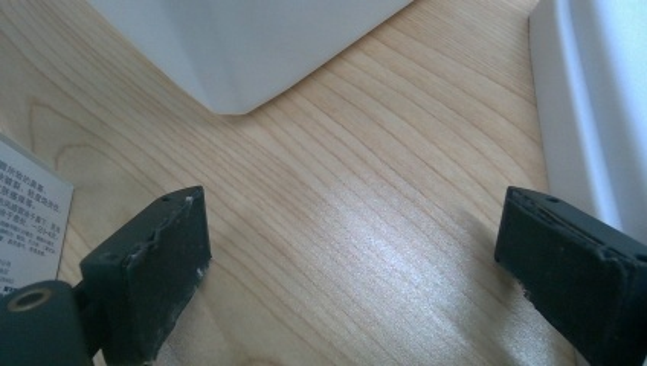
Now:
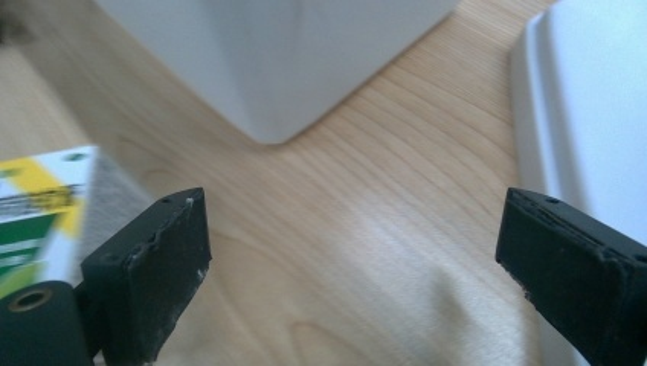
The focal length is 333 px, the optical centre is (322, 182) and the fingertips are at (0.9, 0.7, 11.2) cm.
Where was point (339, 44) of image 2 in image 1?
out of view
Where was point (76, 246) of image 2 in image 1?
out of view
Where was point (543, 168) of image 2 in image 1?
[587, 158]
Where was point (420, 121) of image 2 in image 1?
[421, 94]
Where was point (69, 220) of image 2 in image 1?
out of view
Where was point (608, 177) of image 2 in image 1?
out of view
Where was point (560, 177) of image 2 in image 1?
[609, 170]
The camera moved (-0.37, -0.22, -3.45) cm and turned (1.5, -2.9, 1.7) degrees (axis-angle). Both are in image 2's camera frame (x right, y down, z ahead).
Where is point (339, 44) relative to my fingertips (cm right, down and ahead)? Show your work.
Match in image 1: out of view, so can't triangulate
Depth by eye ≈ 13.3 cm
Right of the camera = (x − centre x) × depth ÷ focal length = (339 − 322) × 13.3 ÷ 333 = 0.7 cm
Down from the camera = (y − centre y) × depth ÷ focal length = (44 − 182) × 13.3 ÷ 333 = -5.5 cm
From the fingertips = (right, down, depth) − fingertips = (0.7, -5.5, 13.3) − (0.9, 0.7, 11.2) = (-0.2, -6.2, 2.1) cm
Between the fingers? no
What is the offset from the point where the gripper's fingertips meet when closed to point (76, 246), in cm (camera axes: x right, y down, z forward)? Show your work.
Match in image 1: out of view, so can't triangulate
Depth by eye ≈ 9.3 cm
Right of the camera = (x − centre x) × depth ÷ focal length = (76 − 322) × 9.3 ÷ 333 = -6.9 cm
Down from the camera = (y − centre y) × depth ÷ focal length = (246 − 182) × 9.3 ÷ 333 = 1.8 cm
From the fingertips = (right, down, depth) − fingertips = (-6.9, 1.8, 9.3) − (0.9, 0.7, 11.2) = (-7.8, 1.1, -1.9) cm
Between the fingers? no
